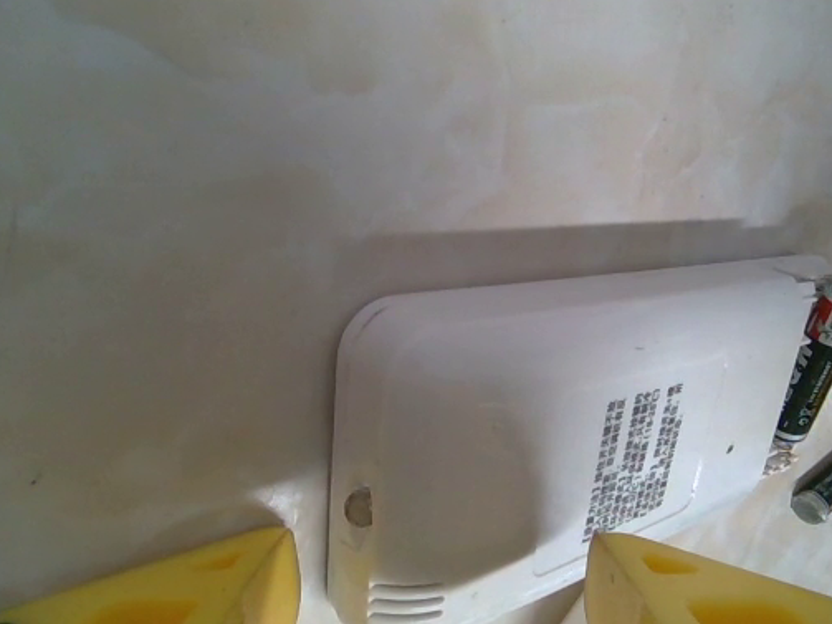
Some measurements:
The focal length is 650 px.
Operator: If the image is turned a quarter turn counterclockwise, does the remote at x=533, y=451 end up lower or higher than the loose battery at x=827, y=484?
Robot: lower
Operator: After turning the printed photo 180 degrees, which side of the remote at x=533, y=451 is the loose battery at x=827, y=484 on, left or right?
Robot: left
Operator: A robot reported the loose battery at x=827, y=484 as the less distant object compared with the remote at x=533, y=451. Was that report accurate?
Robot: no
